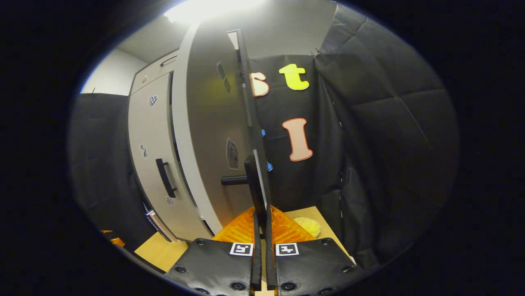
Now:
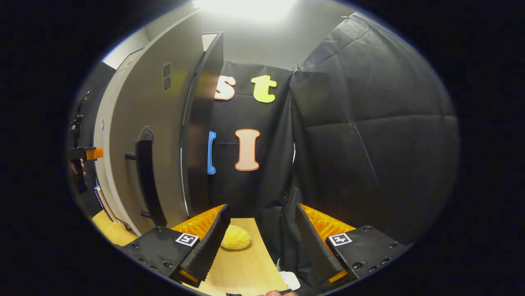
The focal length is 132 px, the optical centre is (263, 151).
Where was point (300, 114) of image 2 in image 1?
[340, 94]
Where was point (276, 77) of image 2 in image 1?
[302, 64]
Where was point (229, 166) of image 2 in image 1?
[283, 159]
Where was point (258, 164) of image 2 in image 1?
[311, 151]
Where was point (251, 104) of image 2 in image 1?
[288, 94]
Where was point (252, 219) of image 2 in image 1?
[314, 207]
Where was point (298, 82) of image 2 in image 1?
[325, 64]
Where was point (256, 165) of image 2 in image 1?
[309, 153]
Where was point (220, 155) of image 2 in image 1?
[273, 150]
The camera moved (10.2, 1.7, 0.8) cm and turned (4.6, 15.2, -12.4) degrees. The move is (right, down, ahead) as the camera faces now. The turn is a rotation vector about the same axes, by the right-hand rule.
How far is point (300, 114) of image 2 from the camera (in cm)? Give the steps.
Same point in image 1: (340, 94)
Lens distortion: too large to triangulate
Depth ≈ 65.1 cm
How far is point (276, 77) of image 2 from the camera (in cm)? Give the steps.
Same point in image 1: (302, 64)
Lens distortion: too large to triangulate
Depth ≈ 80.1 cm
